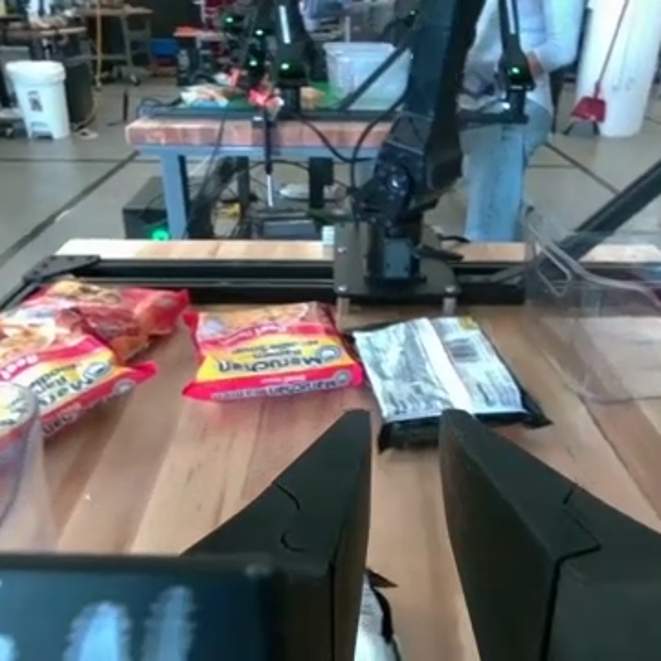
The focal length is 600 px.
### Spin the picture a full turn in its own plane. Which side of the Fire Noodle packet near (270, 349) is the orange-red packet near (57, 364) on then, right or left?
left

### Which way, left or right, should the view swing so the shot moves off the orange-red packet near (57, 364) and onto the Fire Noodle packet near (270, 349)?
right

